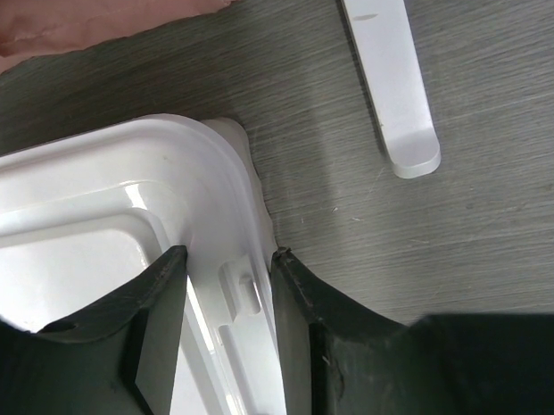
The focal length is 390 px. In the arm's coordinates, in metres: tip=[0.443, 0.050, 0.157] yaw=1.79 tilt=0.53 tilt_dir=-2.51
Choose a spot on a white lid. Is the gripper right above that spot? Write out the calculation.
White lid: pixel (12, 236)
Spot straight below the gripper: (226, 252)
Error right in the picture ≈ -0.091 m
Error up in the picture ≈ -0.001 m
Picture right, in the arm's axes = (cos(yaw), sin(yaw)) = (cos(1.79), sin(1.79)) = (-0.217, 0.976)
Picture up, in the arm's axes = (-sin(yaw), cos(yaw)) = (-0.976, -0.217)
Move = error right * picture right + error up * picture up = -0.091 * (-0.217, 0.976) + (-0.001) * (-0.976, -0.217) = (0.021, -0.089) m
Target = tip + move = (0.443, 0.050) + (0.021, -0.089) = (0.464, -0.039) m
Length of the move = sqrt(0.021^2 + (-0.089)^2) = 0.091 m
Lined up (within 0.02 m)? 0.091 >= 0.02, so no
